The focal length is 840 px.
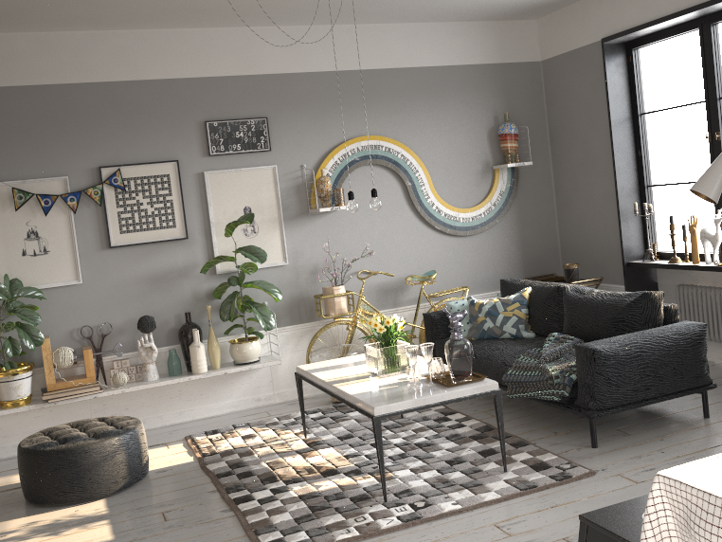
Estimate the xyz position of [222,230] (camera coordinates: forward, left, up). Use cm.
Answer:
(660, 108, 32)

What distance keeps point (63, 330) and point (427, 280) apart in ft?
9.28

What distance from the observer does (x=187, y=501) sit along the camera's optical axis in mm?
4713

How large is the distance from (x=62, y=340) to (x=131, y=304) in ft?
1.78

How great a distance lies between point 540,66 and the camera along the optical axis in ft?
24.8

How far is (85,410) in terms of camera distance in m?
6.34

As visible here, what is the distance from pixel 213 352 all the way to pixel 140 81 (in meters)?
2.11

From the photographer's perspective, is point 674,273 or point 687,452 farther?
point 674,273

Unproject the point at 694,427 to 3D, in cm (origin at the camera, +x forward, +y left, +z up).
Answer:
(485, -195, -92)

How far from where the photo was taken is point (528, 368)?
522 centimetres

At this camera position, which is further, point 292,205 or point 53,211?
point 292,205

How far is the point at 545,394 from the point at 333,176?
2792 mm

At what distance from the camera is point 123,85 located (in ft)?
20.8

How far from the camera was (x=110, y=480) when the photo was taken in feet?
16.2

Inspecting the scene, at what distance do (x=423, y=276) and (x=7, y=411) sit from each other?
10.7 feet

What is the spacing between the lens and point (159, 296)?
21.3 feet

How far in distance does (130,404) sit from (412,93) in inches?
134

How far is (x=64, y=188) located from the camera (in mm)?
6200

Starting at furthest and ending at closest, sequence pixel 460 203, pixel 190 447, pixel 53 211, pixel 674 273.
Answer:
pixel 460 203 → pixel 674 273 → pixel 53 211 → pixel 190 447

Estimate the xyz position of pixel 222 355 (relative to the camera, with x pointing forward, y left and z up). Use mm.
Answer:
(6665, 1085, -663)

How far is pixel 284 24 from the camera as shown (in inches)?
262

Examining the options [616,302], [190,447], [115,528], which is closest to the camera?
[115,528]
